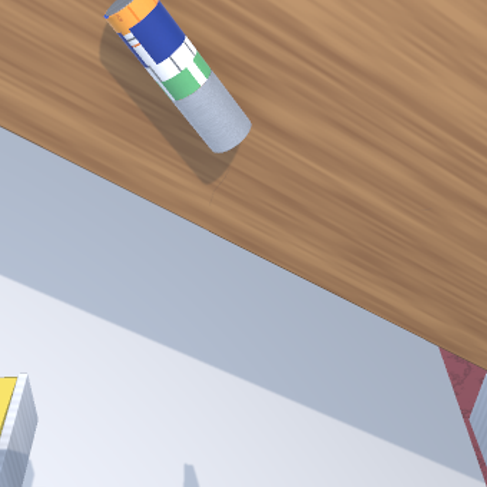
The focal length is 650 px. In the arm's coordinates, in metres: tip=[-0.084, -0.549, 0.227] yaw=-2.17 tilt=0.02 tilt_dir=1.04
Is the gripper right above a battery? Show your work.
Battery: at (178, 68)
Going straight down, the gripper lands at: (240, 75)
Gap right in the picture ≈ -0.022 m
Gap up in the picture ≈ 0.011 m
Picture right, in the arm's axes = (cos(yaw), sin(yaw)) = (cos(-2.17), sin(-2.17)) = (-0.564, -0.826)
Picture up, in the arm's axes = (-sin(yaw), cos(yaw)) = (0.826, -0.564)
Move = gap right × picture right + gap up × picture up = -0.022 × (-0.564, -0.826) + 0.011 × (0.826, -0.564) = (0.021, 0.012) m
New position = tip + move = (-0.084, -0.549) + (0.021, 0.012) = (-0.063, -0.537) m
Distance to move = √(0.021² + 0.012²) = 0.024 m
Lined up (within 0.02 m)? 0.024 ≥ 0.02, so no
